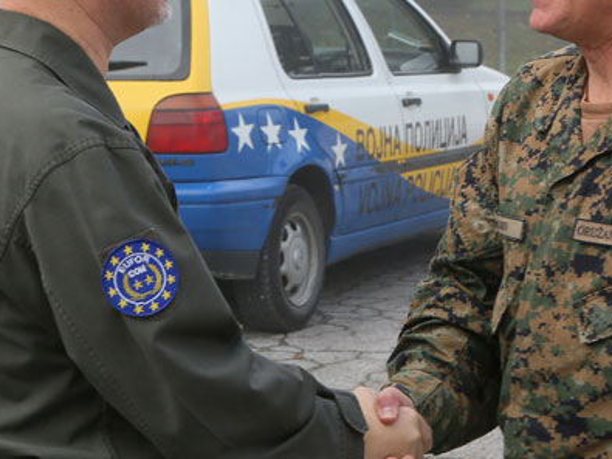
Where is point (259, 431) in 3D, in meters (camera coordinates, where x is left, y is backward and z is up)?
(0.06, -2.41, -0.28)

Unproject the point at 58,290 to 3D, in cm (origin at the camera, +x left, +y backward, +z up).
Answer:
(32, -228, -8)

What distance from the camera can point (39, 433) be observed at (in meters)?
2.36

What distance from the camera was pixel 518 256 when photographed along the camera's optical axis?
2695 millimetres

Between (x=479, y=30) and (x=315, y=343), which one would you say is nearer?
(x=315, y=343)

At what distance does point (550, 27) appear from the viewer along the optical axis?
104 inches

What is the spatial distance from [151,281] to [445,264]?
75cm

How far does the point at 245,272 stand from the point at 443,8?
17132mm

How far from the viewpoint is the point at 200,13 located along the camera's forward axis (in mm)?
7812

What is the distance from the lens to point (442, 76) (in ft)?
31.0

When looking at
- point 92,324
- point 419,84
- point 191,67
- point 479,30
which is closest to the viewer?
point 92,324

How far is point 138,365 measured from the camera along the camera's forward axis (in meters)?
2.29

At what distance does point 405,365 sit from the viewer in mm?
2876

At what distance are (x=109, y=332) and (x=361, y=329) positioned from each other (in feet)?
19.8

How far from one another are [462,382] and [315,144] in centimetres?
539

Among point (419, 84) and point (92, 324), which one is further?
point (419, 84)

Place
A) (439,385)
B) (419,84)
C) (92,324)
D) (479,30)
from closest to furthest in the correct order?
(92,324) < (439,385) < (419,84) < (479,30)

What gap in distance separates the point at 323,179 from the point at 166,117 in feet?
3.43

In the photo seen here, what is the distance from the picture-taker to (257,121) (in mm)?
7814

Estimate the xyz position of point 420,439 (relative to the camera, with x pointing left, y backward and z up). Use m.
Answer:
(-0.18, -2.75, -0.33)

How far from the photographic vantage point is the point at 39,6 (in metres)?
2.50

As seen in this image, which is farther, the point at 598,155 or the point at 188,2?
the point at 188,2

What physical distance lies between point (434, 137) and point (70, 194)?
7.06 m
